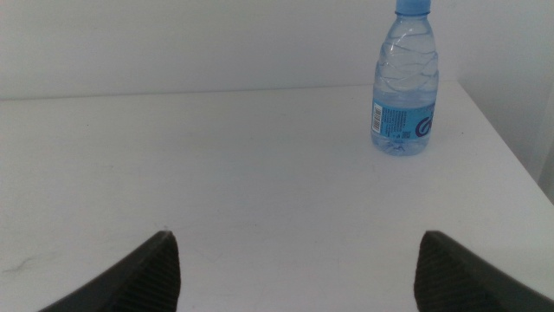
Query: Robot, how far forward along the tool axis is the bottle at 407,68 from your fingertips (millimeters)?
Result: 300 mm
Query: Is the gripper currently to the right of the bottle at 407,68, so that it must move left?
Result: no
